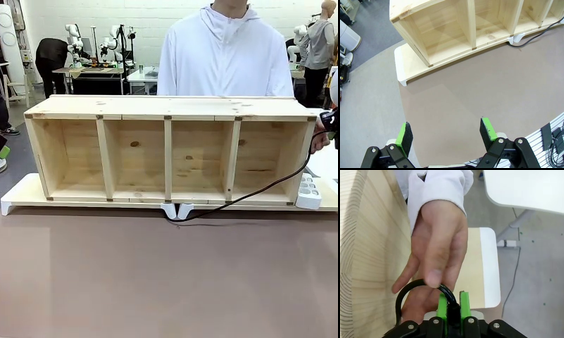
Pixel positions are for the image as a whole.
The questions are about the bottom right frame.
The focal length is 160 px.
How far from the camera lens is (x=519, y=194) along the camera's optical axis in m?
0.503

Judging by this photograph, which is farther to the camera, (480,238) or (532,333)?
(532,333)

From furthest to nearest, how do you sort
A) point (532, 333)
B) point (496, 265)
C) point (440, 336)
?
point (532, 333) > point (496, 265) > point (440, 336)

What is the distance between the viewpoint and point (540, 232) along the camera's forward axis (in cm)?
144.2

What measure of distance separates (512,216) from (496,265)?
121.0 cm

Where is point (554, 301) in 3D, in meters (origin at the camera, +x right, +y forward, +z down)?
(1.002, 1.310, 0.457)

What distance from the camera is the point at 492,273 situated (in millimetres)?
377

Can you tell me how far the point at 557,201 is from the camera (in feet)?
1.689

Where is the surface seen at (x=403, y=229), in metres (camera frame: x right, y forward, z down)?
(-0.085, 0.274, -0.043)

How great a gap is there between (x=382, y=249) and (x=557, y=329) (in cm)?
173.8

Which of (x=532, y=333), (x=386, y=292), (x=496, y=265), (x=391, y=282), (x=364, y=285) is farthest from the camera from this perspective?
(x=532, y=333)

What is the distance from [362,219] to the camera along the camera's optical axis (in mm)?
116

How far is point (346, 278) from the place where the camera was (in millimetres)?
93

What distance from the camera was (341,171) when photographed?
94 mm

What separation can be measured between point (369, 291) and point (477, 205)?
1.419 m

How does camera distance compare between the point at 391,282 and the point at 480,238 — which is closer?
the point at 391,282

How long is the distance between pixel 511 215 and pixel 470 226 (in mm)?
425

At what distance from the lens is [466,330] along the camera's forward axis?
93mm

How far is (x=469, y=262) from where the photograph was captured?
38.1cm

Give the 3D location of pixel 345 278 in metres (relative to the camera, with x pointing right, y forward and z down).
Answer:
(-0.071, 0.091, 0.016)

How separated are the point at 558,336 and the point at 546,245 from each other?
0.932m

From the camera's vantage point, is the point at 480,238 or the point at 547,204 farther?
the point at 547,204

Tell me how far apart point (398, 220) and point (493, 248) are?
0.243 m
